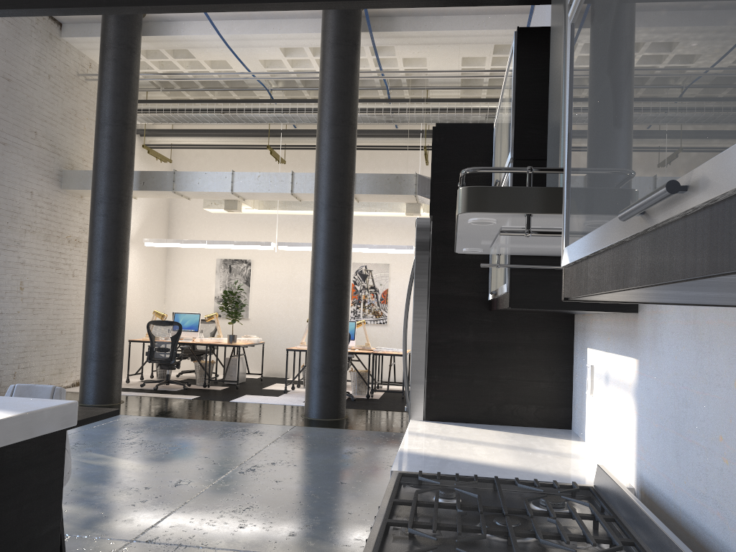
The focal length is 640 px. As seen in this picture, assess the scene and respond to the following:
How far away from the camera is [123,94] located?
858 centimetres

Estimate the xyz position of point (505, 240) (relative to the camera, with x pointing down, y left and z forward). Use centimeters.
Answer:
(-10, -31, 146)

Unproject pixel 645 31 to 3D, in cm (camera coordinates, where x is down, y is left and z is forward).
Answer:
(-22, -24, 56)

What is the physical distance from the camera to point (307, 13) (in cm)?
874

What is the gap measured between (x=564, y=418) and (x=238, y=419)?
18.6 ft

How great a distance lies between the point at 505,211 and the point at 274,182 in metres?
8.25

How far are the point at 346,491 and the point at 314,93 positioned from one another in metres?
8.40

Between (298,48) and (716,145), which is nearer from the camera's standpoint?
(716,145)

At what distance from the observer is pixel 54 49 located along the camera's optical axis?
9224 mm

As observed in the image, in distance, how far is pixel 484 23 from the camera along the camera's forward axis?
858 cm

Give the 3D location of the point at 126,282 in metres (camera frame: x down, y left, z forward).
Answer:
(-0.04, 3.29, 8.70)

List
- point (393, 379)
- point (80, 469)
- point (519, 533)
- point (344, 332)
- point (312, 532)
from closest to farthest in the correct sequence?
1. point (519, 533)
2. point (312, 532)
3. point (80, 469)
4. point (344, 332)
5. point (393, 379)

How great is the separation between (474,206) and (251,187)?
832 cm

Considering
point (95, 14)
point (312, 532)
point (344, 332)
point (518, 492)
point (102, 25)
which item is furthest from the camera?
point (102, 25)

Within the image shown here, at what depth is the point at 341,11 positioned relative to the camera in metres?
8.17

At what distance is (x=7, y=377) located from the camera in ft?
27.8

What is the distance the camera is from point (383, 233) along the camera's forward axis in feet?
41.1

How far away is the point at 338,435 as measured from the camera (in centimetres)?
693

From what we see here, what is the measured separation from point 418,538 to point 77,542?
2.93 metres

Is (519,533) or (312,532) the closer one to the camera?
(519,533)

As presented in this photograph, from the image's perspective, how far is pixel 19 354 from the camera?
8.69m

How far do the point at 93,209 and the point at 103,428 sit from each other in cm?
315

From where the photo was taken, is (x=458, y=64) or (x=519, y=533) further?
(x=458, y=64)
